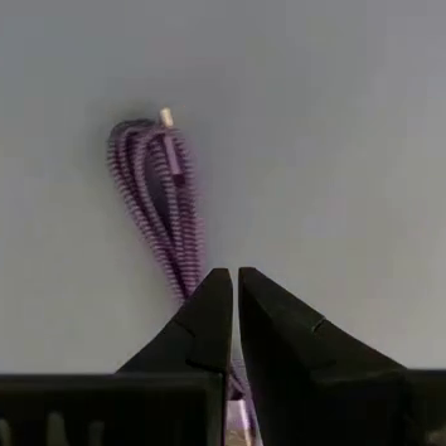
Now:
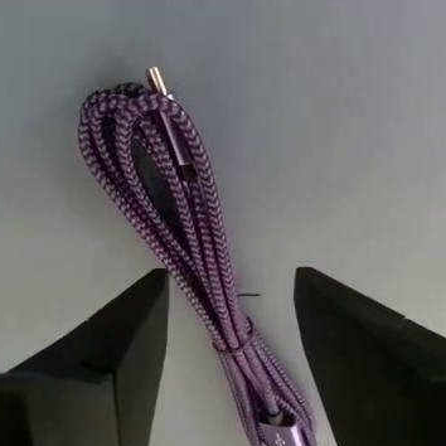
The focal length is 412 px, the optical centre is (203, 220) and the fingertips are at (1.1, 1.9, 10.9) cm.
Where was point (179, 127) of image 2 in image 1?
[178, 147]
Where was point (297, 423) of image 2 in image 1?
[243, 398]
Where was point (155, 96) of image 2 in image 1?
[164, 126]
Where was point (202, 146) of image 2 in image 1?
[191, 160]
